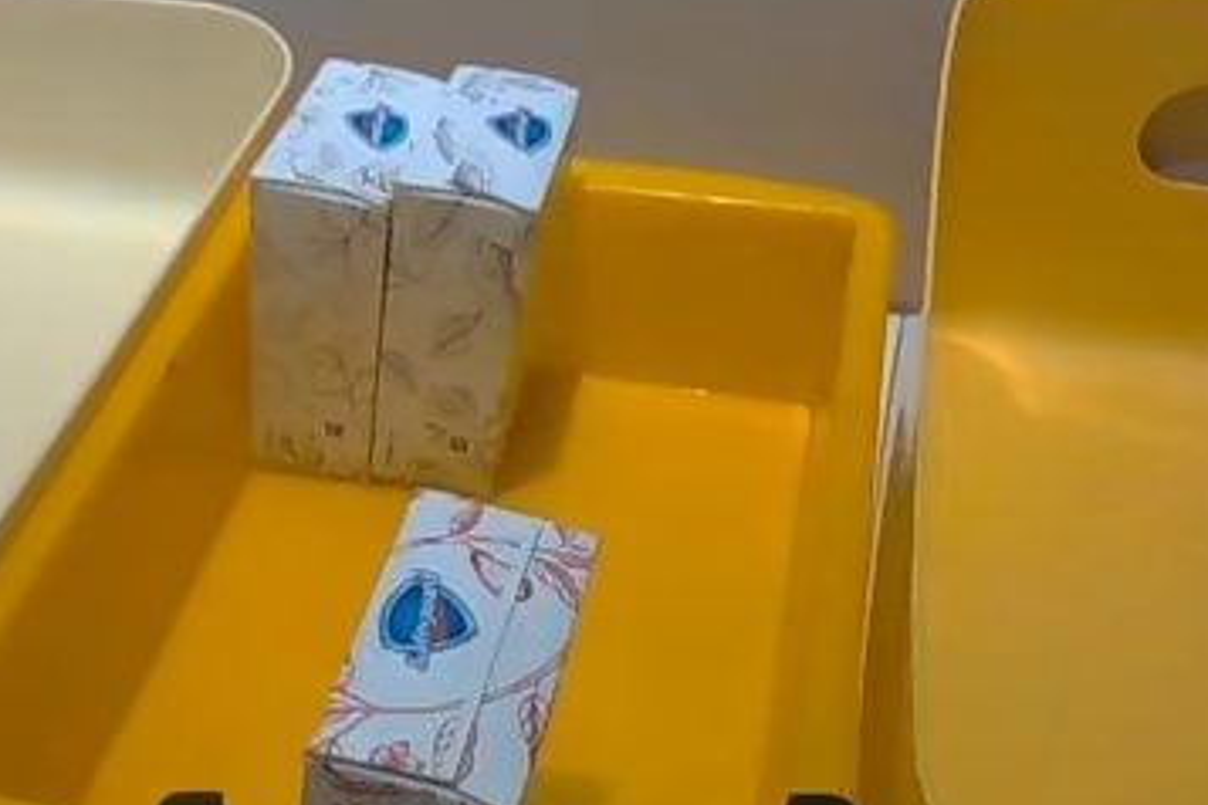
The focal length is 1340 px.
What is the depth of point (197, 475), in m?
0.357
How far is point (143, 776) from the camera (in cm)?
32.9
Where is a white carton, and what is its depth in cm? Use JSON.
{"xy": [431, 732], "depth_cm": 20.9}
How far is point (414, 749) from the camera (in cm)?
20.7
